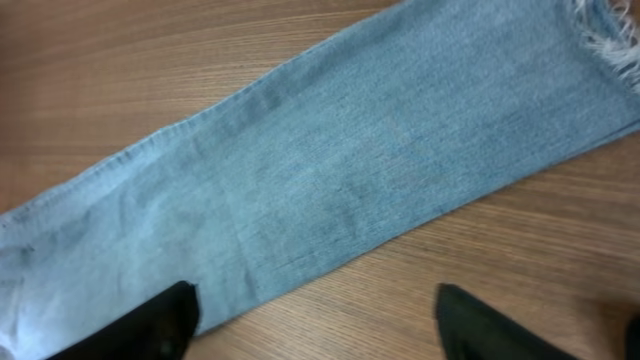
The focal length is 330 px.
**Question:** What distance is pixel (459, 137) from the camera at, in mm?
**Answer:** roughly 217mm

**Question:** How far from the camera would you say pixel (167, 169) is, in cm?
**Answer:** roughly 35.1cm

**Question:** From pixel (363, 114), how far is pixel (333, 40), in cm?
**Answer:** roughly 6.8cm

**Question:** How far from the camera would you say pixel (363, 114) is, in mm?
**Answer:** roughly 249mm

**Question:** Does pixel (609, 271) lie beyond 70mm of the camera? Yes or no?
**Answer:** yes

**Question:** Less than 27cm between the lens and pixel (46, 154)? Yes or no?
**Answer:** no

